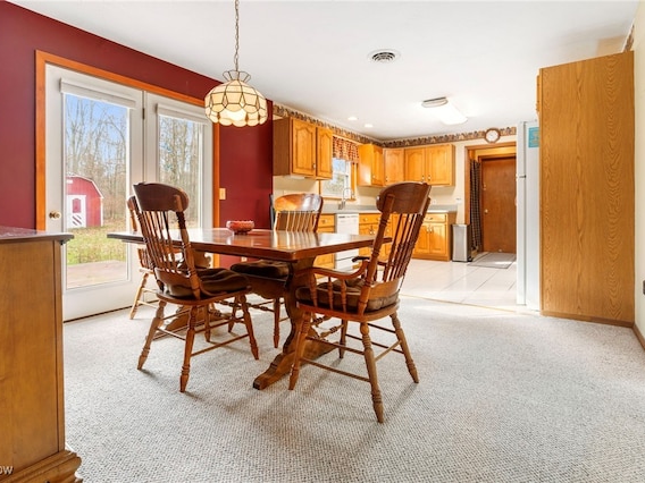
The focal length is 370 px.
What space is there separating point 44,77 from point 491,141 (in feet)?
21.1

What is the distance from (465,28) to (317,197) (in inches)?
70.8

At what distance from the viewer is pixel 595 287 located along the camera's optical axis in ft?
9.74

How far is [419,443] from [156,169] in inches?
127

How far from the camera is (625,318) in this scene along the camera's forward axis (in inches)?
113

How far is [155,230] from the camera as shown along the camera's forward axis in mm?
1826

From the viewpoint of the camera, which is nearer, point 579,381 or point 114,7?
point 579,381

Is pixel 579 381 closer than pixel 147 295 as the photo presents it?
Yes

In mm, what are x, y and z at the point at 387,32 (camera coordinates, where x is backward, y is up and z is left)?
(-3074, 1712, -531)

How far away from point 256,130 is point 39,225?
101 inches

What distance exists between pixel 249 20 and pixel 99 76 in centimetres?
134

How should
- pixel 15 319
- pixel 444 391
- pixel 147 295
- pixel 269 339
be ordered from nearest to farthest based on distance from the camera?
pixel 15 319 → pixel 444 391 → pixel 269 339 → pixel 147 295

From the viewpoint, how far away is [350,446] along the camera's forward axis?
1381mm

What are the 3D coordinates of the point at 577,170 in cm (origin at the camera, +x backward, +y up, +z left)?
(-300, 56, -200)

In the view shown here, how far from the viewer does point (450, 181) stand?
23.1 feet

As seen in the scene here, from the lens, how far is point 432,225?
685 cm

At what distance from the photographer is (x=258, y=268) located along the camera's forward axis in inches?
97.4

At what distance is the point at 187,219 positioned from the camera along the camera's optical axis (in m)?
3.88

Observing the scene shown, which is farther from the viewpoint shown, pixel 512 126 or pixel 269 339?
pixel 512 126

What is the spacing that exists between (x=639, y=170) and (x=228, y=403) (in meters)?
3.01

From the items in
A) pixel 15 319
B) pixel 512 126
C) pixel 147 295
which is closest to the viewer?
pixel 15 319

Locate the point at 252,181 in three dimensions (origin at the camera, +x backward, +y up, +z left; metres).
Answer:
(-4.55, 0.73, 0.86)

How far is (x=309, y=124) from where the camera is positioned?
504 centimetres
